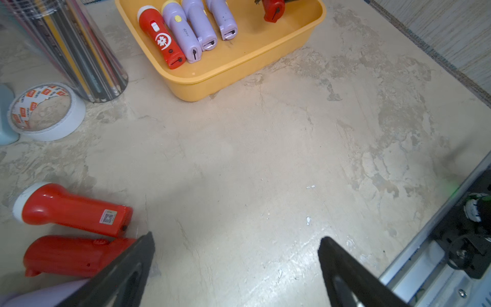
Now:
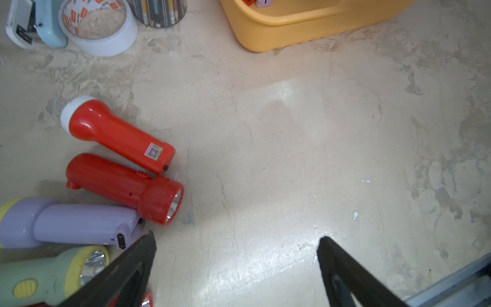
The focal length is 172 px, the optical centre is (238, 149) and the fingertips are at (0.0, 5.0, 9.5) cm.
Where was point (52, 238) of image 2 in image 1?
out of view
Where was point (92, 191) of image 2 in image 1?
[52, 272]
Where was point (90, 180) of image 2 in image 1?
[48, 262]
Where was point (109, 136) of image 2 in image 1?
[63, 214]
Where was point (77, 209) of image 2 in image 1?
[39, 295]
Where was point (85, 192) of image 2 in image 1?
[48, 275]
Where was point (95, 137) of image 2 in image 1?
[49, 219]
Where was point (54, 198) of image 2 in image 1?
[15, 290]
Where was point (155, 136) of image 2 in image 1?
[111, 201]
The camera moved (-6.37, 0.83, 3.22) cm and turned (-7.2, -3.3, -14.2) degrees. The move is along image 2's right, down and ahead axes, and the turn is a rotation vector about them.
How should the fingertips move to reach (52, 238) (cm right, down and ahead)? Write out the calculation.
Match in image 1: out of view, so can't triangulate
Estimated depth ≈ 16.5 cm
Right of the camera ≈ -18.0 cm
Down from the camera ≈ 8.1 cm
Offset = (right, down, depth) − fingertips = (-18.0, 8.1, 16.5) − (0.0, 5.0, 9.5) = (-18.0, 3.1, 7.0) cm
Between the fingers? no
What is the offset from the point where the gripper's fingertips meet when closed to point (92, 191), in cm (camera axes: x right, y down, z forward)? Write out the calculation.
Match in image 1: (52, 272)
Lens distortion: small
Without the rotation = (52, 272) rotated by (7.2, 3.3, 14.2) degrees = (63, 195)
Shift in x = 63 − 92 = -29 px
Pixels from centre = 63 − 238 = -175 px
Depth = (focal length × move right − pixels from centre × move ahead) ÷ shift = (172 × (-6.37) − (-175) × 3.22) ÷ (-29) = (-1095.64 − (-563.5)) ÷ (-29) = -532.14 ÷ (-29) = 18.3 cm
Right of the camera ≈ -15.5 cm
Down from the camera ≈ 4.3 cm
Offset = (right, down, depth) − fingertips = (-15.5, 4.3, 18.3) − (0.0, 5.0, 9.5) = (-15.5, -0.7, 8.8) cm
Between the fingers? no
